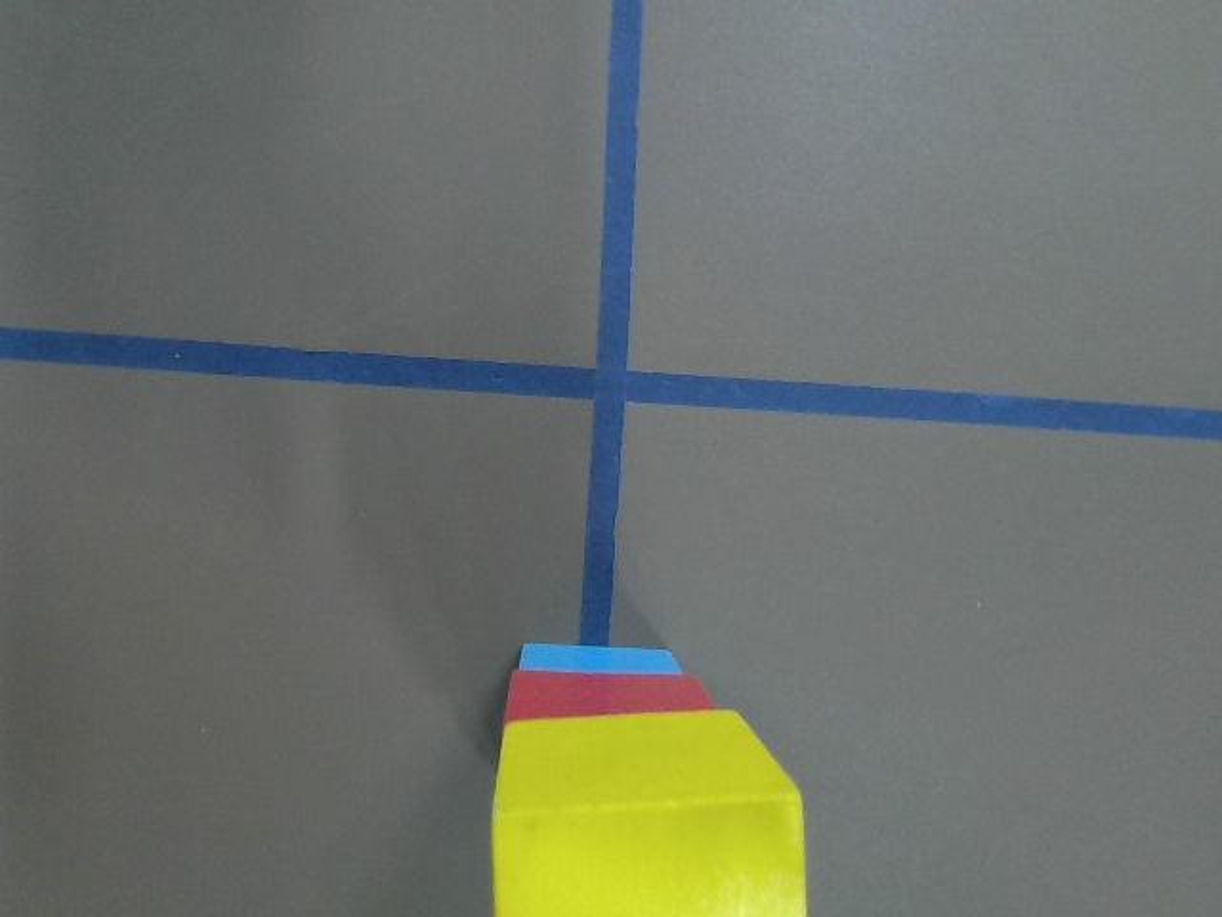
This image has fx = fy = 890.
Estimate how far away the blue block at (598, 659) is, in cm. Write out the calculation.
Real span ≈ 4.8 cm
Opposite edges: (522, 656), (676, 663)
Span in the image = √((676 - 522)² + (663 - 656)²) = 154 px
Depth = focal length · real span / span in the image = 890 · 4.8 / 154 = 27.7 cm
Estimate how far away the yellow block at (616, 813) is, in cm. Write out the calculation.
Real span ≈ 5.5 cm
Opposite edges: (493, 813), (800, 813)
Span in the image = 800 - 493 = 307 px
Depth = focal length · real span / span in the image = 890 · 5.5 / 307 = 15.9 cm
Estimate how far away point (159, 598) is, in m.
0.281
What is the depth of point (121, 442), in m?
0.280
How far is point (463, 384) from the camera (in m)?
0.285
